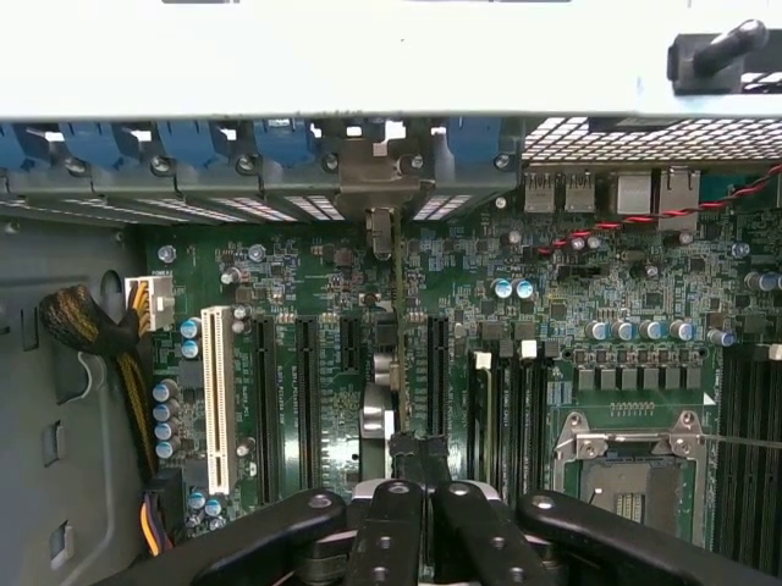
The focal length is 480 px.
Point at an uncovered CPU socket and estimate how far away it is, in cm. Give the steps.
Pixel: (644, 475)
Edge pixels: (552, 474), (705, 478)
Size in pixels = √((705 − 552)² + (478 − 474)²) = 153 px
Physical size ≈ 7.7 cm
Depth = focal length × physical size / size in pixels = 480 × 7.7 / 153 = 24.2 cm
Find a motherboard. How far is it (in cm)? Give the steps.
Pixel: (563, 363)
Edge pixels: (154, 359), (724, 373)
Size in pixels = √((724 − 154)² + (373 − 359)²) = 570 px
Physical size ≈ 27.6 cm
Depth = focal length × physical size / size in pixels = 480 × 27.6 / 570 = 23.2 cm
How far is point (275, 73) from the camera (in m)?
0.073
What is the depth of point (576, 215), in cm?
22.4
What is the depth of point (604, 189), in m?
0.209
